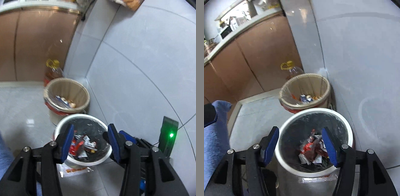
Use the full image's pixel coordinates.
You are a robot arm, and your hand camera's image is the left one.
[request] What's the camera depth reading for the grey tiled wall near <152, 60>?
[reply] 251mm
[request] Give the depth of pixel <90, 76> relative to the camera.
[reply] 626mm
[request] Calculate the distance from pixel <37, 110> to the black liner near <87, 126>.
[reply] 461mm
[request] Estimate the extra distance from the camera to pixel <37, 110> compared with the black liner near <87, 126>.
[reply] 169mm
[request] What's the camera depth reading for the yellow cap near <56, 63>?
[reply] 580mm
